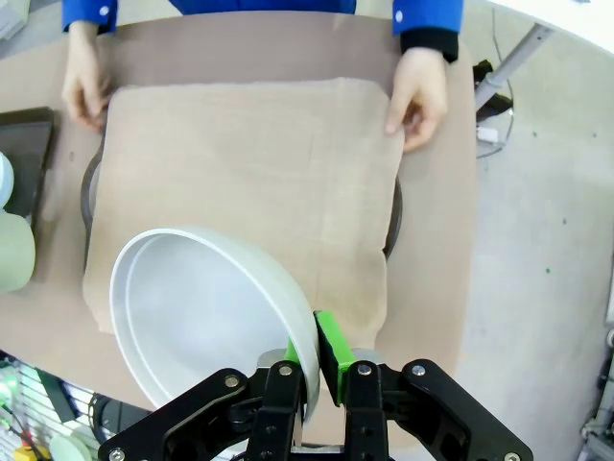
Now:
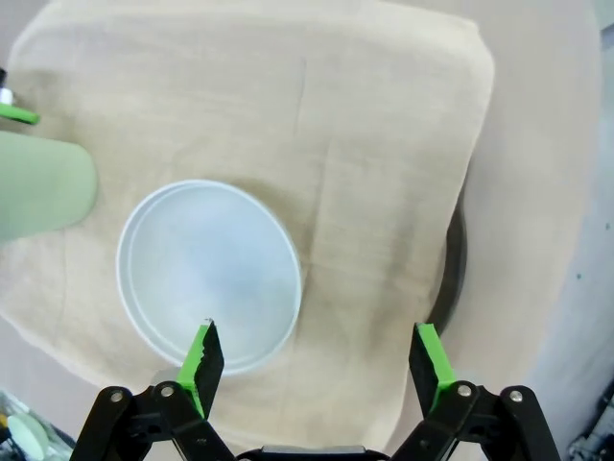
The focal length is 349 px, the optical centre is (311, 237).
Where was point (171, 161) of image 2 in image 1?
[235, 170]
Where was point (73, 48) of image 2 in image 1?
[159, 107]
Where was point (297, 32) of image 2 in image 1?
[299, 95]
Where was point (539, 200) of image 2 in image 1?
[442, 163]
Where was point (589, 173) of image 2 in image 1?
[472, 143]
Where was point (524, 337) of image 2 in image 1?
[457, 245]
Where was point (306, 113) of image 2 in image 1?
[308, 137]
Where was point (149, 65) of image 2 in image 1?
[216, 117]
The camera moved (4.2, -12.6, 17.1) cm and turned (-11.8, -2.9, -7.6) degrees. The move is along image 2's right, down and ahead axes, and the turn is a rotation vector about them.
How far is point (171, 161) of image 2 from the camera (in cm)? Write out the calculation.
In image 1: (235, 170)
Lens distortion: too large to triangulate
Estimated depth ~ 22.8 cm
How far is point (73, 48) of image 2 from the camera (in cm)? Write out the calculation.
In image 1: (159, 107)
Lens distortion: too large to triangulate
Estimated depth ~ 20.9 cm
